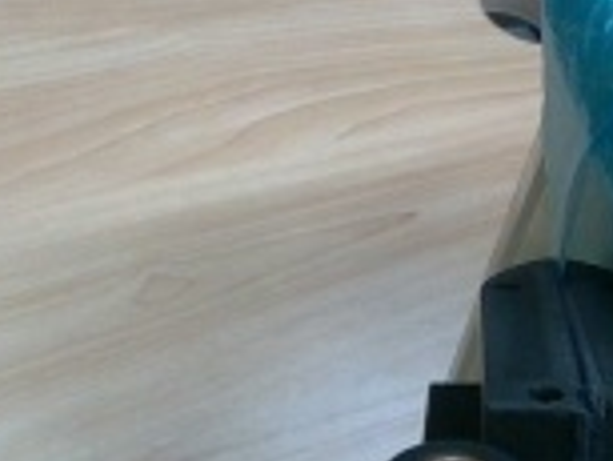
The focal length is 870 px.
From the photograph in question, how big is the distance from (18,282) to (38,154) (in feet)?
0.19

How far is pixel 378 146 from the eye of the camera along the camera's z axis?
36.7 cm

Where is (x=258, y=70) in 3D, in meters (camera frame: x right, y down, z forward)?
(-0.018, -0.067, 0.385)

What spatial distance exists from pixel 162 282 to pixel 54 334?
38mm

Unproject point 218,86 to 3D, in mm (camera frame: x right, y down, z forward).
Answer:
(-34, -58, 374)

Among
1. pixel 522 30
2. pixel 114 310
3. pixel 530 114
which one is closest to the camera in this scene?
pixel 114 310

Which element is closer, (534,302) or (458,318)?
(534,302)

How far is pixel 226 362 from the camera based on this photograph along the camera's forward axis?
284 mm

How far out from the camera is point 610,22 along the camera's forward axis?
0.11 meters

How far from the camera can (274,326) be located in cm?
29.6

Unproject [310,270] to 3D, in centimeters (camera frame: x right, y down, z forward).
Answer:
(0.2, 1.5, 31.5)

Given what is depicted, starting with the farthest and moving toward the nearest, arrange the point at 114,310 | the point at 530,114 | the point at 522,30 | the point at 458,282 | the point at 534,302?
the point at 522,30, the point at 530,114, the point at 458,282, the point at 114,310, the point at 534,302

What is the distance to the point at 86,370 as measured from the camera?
27.4cm

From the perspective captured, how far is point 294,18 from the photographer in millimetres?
415

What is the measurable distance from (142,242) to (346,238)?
0.236ft

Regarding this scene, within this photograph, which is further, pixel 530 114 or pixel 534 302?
pixel 530 114

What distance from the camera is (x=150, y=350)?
0.927ft

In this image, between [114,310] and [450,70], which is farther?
[450,70]

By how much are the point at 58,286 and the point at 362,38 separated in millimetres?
193

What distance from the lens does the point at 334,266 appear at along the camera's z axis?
1.047ft

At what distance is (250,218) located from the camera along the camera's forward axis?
1.074 feet

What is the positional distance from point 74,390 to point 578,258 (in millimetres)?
190

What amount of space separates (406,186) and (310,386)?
107mm
